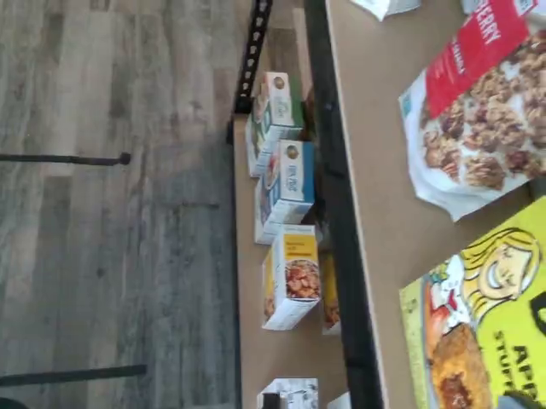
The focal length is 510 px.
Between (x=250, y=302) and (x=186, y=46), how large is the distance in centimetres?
75.0

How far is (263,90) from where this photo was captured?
3.371 ft

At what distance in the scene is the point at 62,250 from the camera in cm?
106.4

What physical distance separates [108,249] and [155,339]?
218 millimetres

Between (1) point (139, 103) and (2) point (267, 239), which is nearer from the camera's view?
(2) point (267, 239)

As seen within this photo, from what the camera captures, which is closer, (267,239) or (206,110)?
(267,239)

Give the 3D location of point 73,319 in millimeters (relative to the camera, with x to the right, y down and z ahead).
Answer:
(-401, 206, 1005)

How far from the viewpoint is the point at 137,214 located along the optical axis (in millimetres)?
1131

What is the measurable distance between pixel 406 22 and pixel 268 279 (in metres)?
0.59

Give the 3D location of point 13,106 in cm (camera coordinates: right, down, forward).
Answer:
(-61.8, -24.9, 119.8)

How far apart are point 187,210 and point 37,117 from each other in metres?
0.41

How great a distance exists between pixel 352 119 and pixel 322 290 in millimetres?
638

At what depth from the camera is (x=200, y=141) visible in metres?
1.25

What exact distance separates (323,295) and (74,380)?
49.2 centimetres

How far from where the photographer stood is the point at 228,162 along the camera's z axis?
4.061 ft

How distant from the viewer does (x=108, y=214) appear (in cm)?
111.9

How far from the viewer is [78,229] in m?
1.09

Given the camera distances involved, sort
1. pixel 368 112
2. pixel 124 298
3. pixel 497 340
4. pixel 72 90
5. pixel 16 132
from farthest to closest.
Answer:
pixel 72 90 → pixel 16 132 → pixel 124 298 → pixel 368 112 → pixel 497 340

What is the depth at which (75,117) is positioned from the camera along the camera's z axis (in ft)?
3.99

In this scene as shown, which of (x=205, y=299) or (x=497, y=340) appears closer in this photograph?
(x=497, y=340)

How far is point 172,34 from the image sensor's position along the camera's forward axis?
4.579 feet

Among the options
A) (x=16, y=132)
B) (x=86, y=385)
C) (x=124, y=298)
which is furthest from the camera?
(x=16, y=132)

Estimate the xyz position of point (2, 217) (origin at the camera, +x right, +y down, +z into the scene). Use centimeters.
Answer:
(-57.5, 0.8, 107.2)
